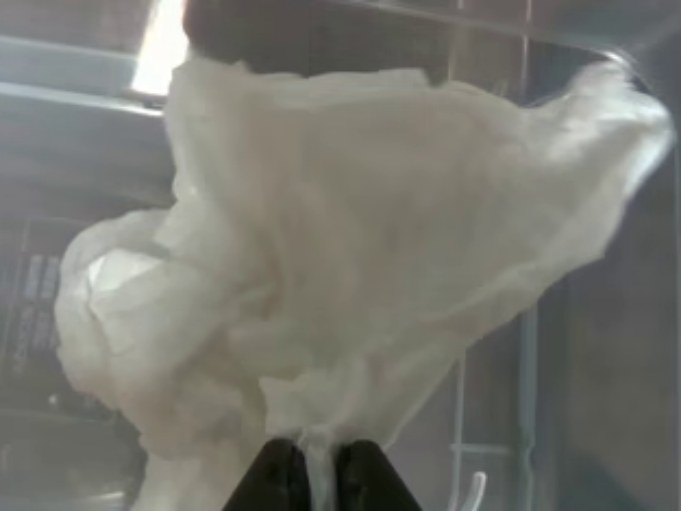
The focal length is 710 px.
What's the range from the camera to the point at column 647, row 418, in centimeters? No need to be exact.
20 centimeters
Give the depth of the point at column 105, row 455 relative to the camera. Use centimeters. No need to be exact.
17 centimeters
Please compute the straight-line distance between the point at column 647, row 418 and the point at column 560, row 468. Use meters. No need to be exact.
0.03 meters
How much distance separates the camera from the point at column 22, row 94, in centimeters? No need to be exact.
19 centimeters
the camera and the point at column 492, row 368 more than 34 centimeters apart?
No
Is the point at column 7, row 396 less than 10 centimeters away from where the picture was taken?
No
